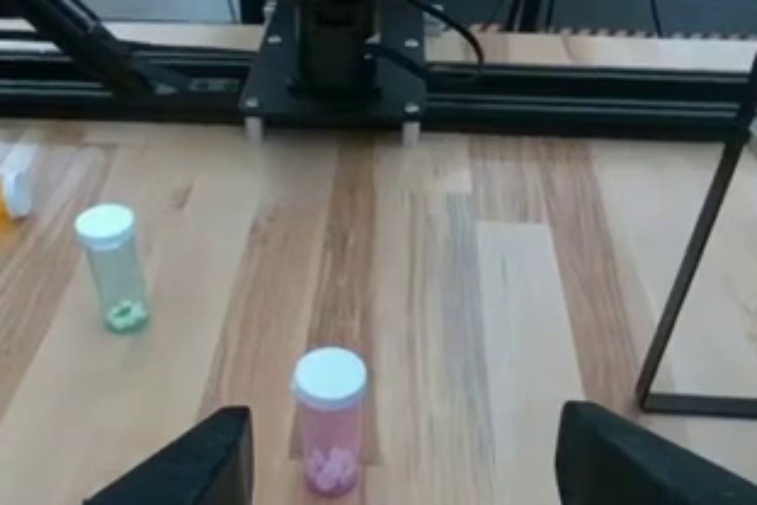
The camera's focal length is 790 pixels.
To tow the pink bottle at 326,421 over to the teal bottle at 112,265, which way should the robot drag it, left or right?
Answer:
left
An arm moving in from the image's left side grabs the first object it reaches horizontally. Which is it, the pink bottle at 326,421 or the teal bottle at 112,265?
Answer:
the teal bottle
